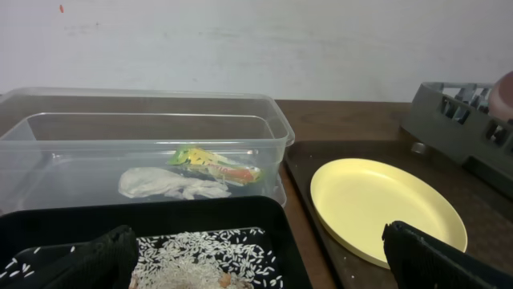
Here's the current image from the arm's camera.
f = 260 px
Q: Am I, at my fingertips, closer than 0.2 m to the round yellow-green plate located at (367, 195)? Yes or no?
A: no
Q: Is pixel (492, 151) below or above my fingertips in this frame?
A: above
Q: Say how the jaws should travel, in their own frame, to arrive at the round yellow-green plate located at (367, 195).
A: right: 0.152 m, down: 0.149 m, forward: 0.223 m
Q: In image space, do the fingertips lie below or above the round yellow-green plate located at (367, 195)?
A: below
